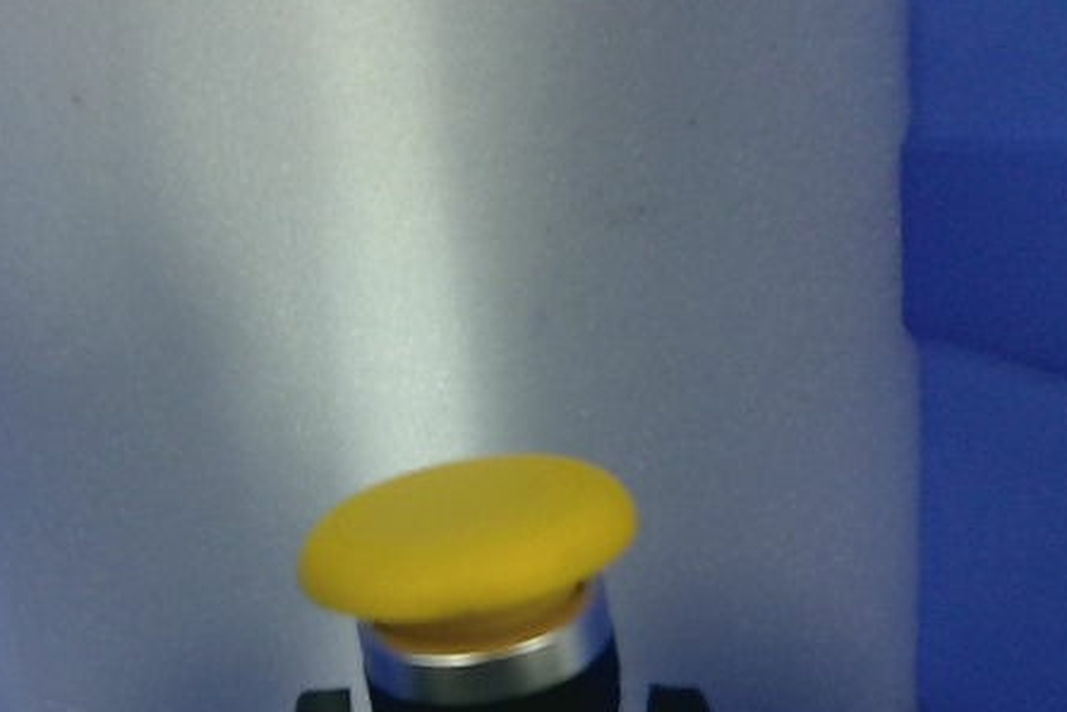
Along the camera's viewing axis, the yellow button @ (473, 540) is 12.8 cm out.
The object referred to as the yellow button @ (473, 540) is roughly 4.1 cm long.
